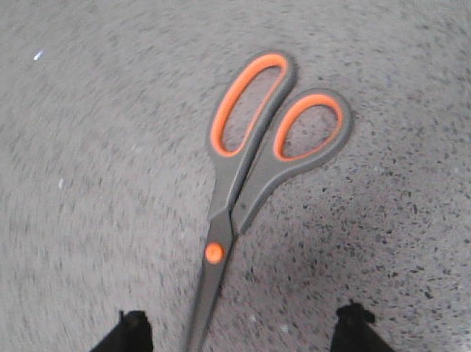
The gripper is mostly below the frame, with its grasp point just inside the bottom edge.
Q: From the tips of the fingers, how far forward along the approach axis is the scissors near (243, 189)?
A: About 16.0 centimeters.
